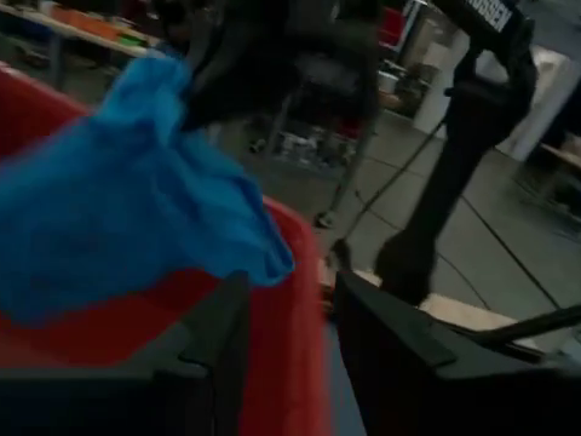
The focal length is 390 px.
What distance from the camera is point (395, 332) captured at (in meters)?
0.071

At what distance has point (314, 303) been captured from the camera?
33.7 cm

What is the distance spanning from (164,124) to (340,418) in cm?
43.1

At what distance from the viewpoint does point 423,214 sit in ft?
1.920

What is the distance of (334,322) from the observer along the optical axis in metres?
0.649

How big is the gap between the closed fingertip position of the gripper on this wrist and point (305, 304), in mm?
232

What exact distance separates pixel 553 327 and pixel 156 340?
745mm

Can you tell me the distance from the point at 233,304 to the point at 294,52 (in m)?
0.196

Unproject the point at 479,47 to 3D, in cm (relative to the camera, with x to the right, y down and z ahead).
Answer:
(20.9, -18.8, 44.6)

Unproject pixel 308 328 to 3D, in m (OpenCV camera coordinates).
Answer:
(0.013, 0.087, 0.307)

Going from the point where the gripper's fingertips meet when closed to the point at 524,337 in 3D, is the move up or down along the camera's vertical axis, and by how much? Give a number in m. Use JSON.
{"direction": "down", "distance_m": 0.177}

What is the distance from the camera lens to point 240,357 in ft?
0.270

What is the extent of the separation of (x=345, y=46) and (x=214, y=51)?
3.18 inches

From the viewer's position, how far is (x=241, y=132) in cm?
409.9

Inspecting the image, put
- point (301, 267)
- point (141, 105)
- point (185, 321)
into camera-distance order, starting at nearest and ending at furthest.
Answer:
point (185, 321), point (141, 105), point (301, 267)

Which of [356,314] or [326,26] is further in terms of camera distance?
[326,26]

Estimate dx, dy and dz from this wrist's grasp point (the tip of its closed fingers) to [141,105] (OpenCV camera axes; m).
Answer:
(-0.091, -0.086, 0.116)

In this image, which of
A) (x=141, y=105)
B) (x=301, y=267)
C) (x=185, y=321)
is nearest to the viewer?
(x=185, y=321)

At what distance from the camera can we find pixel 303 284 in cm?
36.2

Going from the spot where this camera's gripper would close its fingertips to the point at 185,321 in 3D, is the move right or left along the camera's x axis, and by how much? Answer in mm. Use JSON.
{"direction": "left", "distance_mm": 23}

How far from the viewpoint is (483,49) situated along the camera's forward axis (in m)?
0.453

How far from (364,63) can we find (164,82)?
118 millimetres

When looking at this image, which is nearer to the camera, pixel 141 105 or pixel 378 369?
pixel 378 369

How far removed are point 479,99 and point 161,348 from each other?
525mm

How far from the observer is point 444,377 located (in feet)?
0.189

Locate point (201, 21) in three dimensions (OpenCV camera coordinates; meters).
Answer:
(-0.060, -0.132, 0.260)
